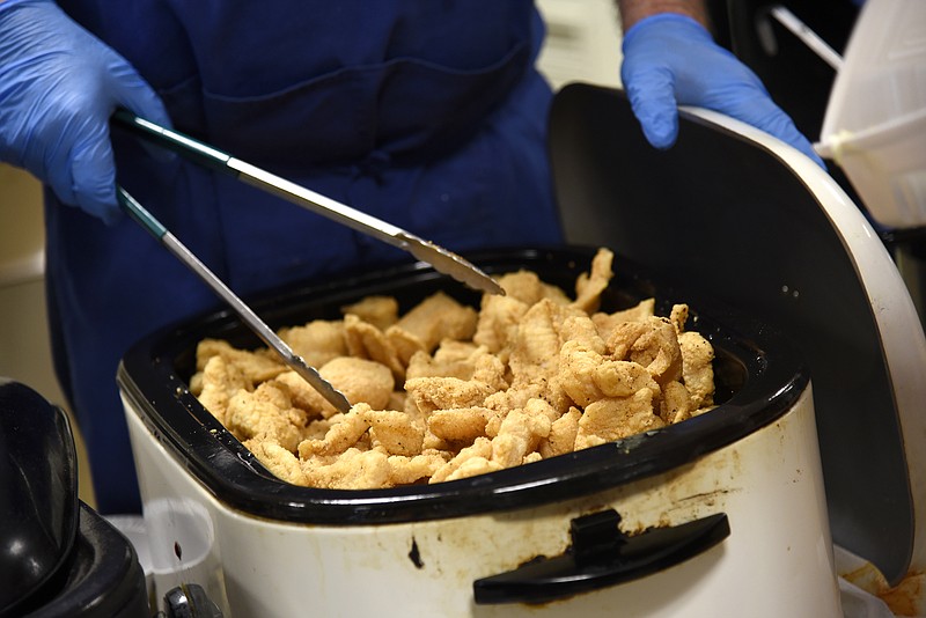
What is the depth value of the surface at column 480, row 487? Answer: It's 84.5 centimeters away.
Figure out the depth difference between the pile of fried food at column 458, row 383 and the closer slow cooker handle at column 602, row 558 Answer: 15.1 centimeters, approximately.
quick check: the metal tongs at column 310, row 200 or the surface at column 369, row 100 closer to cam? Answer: The metal tongs at column 310, row 200, I think.
